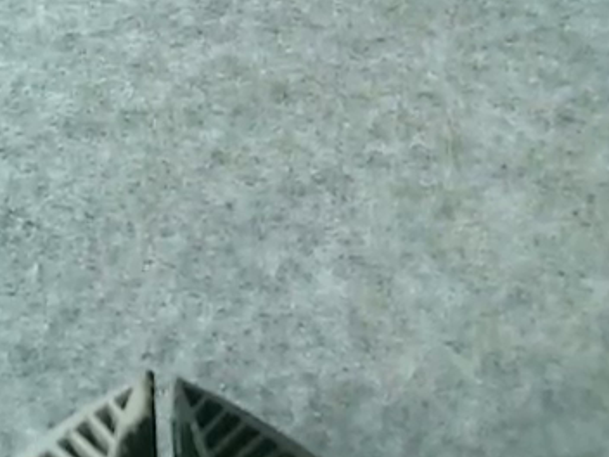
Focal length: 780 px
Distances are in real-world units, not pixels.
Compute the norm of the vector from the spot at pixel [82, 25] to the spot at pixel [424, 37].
About 10.7 centimeters, straight-line.
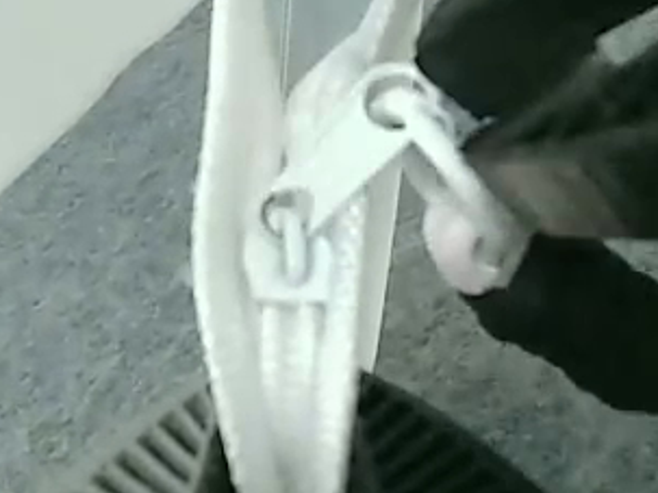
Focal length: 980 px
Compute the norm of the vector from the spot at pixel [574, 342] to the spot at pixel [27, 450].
About 33.3 centimeters, straight-line.
